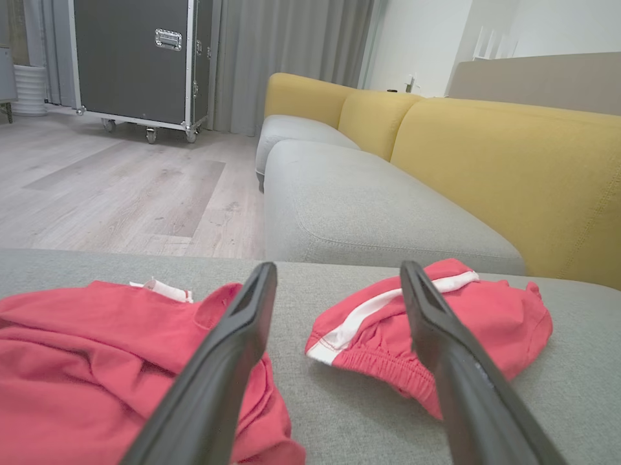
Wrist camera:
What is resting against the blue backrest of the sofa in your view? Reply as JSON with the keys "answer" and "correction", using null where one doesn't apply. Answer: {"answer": null, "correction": "The sofa's backrest is yellow, not blue."}
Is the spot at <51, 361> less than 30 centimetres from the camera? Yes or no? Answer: yes
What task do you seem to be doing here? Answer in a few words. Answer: Handling clothes on a sofa
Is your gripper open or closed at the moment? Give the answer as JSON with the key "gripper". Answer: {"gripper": "open"}
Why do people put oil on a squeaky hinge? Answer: Oil reduces the friction between the moving parts, which stops the squeak.
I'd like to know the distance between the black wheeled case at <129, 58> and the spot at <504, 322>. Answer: 254 centimetres
